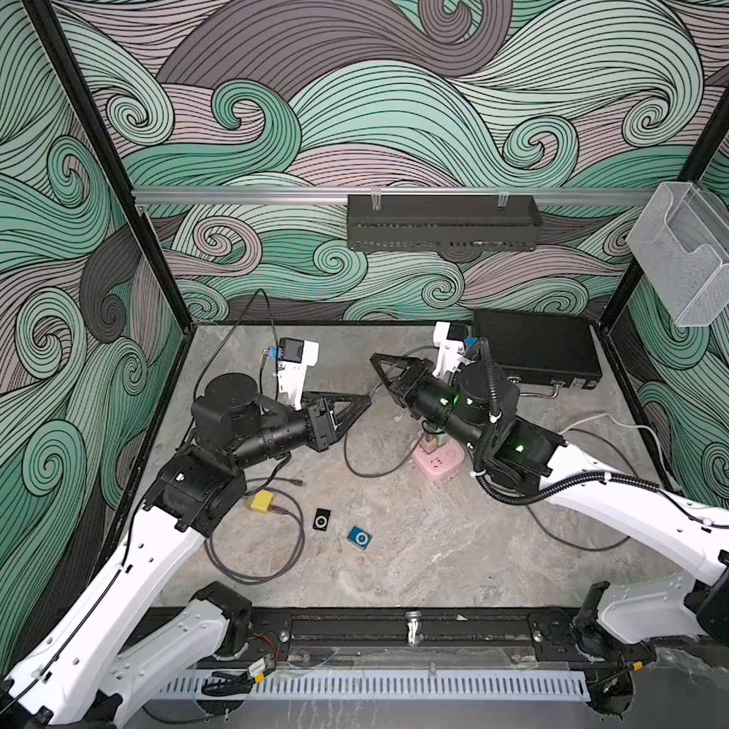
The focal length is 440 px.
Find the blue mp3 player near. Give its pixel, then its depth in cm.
(359, 537), 85.2 cm
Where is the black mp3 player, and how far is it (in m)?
(321, 520), 0.873 m
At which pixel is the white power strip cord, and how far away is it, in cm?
(667, 472), 98.2 cm
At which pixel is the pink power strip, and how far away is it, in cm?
(439, 465), 93.1 cm
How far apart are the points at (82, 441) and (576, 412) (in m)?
1.064
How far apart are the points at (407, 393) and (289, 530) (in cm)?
46.3
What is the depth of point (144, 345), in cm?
107.2
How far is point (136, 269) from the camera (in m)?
1.043
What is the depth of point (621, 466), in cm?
96.0
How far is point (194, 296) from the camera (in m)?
1.215
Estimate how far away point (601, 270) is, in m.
1.166
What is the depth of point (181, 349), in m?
1.249
